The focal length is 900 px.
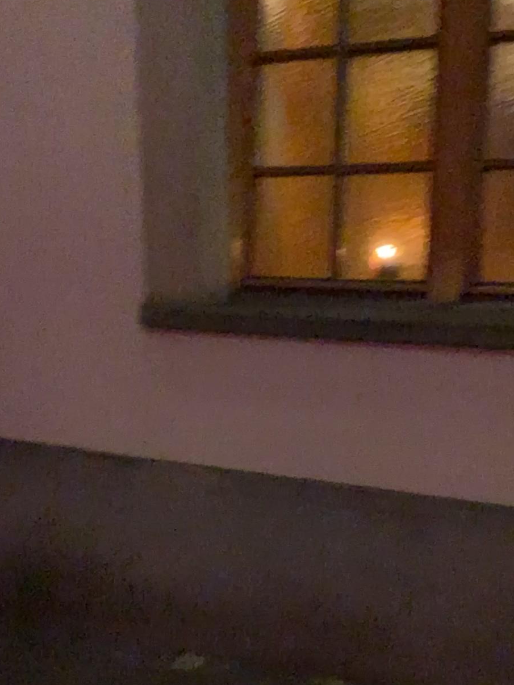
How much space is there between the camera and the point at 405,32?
252cm

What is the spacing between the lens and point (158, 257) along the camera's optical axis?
2.70 metres

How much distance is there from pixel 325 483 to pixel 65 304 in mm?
1019

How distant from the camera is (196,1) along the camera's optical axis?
8.82ft

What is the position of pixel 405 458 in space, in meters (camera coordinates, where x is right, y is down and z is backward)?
(0.40, 0.31, -2.39)

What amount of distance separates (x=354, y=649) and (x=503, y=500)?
0.63 meters

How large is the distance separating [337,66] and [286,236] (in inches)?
19.6

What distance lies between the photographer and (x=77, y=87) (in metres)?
2.78

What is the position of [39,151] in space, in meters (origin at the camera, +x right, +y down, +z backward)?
(-0.67, -0.59, -2.86)

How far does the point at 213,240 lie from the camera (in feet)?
8.94

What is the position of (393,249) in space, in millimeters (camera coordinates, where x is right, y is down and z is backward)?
(387, -264, -2587)

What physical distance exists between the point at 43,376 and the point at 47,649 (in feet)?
2.87

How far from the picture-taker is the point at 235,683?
2527 mm

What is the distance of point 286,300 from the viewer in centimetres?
263

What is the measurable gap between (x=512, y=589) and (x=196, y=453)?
990mm

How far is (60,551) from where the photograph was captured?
9.73 feet

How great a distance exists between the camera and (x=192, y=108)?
269cm

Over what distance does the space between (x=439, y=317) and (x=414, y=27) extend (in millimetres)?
796
